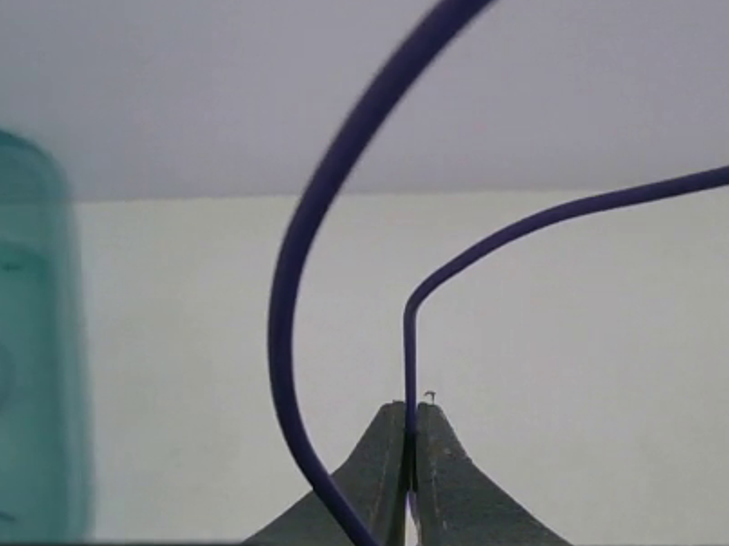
The spot at pixel x=601, y=123 or the spot at pixel x=109, y=496: which one is nearer the camera? Format: JSON Answer: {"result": "spot at pixel x=109, y=496"}
What is the direct line distance between the spot at pixel x=482, y=308 and the spot at pixel x=109, y=496? (in centimetres) Format: JSON Answer: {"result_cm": 30.8}
depth of the spot at pixel x=545, y=132
(in centimetres) Format: JSON Answer: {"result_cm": 59.0}
how far away is the spot at pixel x=11, y=178 from the spot at pixel x=601, y=123
(in centimetres) Format: JSON Answer: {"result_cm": 45.5}
Camera distance of the spot at pixel x=626, y=382? (in centimetres) Format: JSON Answer: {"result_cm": 55.1}
